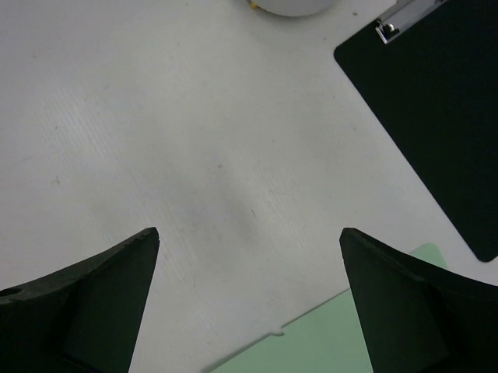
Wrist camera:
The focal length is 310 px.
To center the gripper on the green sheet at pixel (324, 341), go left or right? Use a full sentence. The green sheet at pixel (324, 341) lies to the gripper's right.
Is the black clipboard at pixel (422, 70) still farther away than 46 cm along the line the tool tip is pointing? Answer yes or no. no
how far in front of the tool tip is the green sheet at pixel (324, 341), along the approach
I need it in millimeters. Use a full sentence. Along the gripper's pointing direction, the green sheet at pixel (324, 341) lies ahead of the fingertips by 15 mm.
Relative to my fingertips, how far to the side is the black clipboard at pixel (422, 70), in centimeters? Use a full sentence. The lateral move that lines the hand up with the black clipboard at pixel (422, 70) is 20.1 cm to the right.
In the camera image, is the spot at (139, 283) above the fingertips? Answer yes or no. No.
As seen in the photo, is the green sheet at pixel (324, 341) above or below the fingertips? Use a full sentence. The green sheet at pixel (324, 341) appears below the fingertips in the photo.
